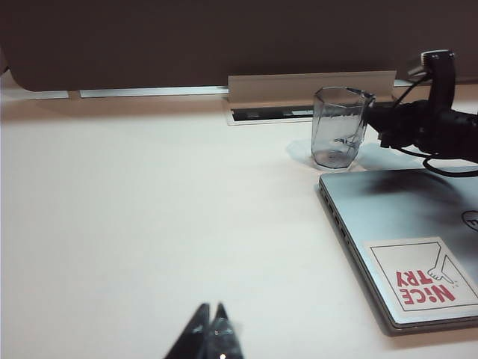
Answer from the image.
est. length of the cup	4.8 in
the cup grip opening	3.0 in
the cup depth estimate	18.5 in
